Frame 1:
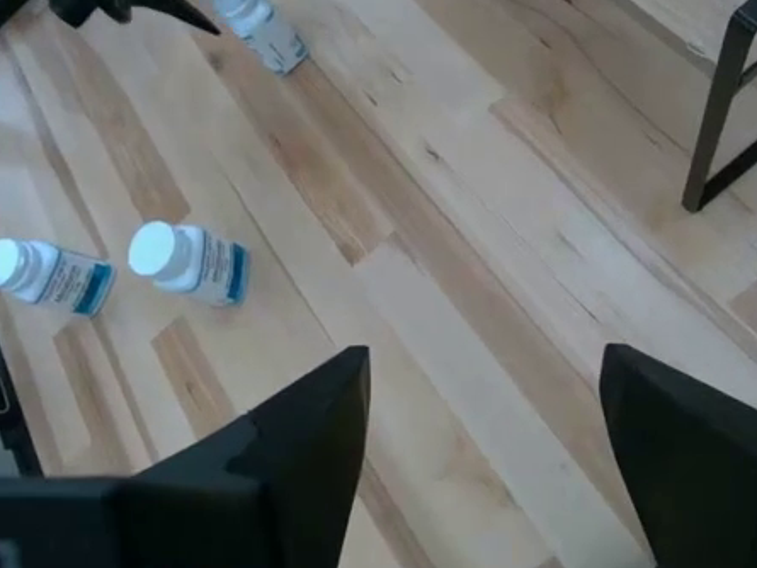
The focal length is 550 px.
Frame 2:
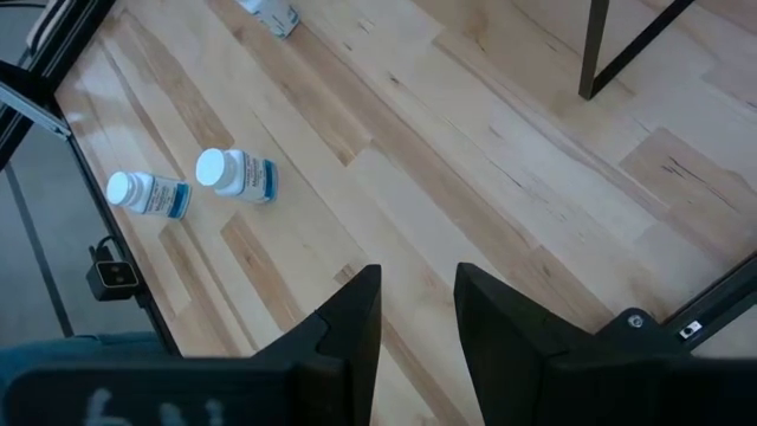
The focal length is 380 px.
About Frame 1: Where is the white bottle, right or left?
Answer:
left
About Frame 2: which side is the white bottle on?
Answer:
left
